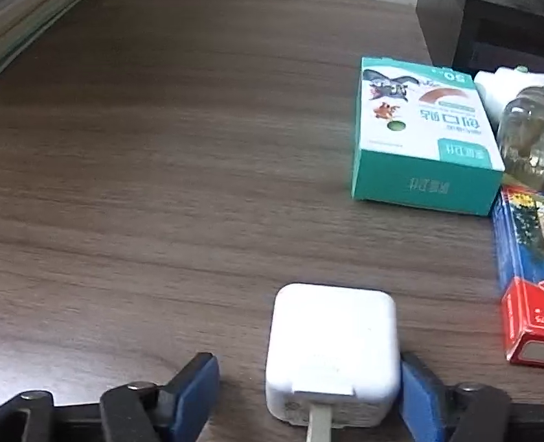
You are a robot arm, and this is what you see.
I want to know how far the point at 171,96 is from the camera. 307 millimetres.
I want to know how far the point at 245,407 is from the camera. 159 millimetres.
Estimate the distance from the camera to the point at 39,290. 194 millimetres.
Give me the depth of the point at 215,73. 330 millimetres.
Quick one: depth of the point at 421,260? 209 millimetres.
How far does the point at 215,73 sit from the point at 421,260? 203 millimetres.
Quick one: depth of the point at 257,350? 176 millimetres.
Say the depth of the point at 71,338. 177 millimetres.
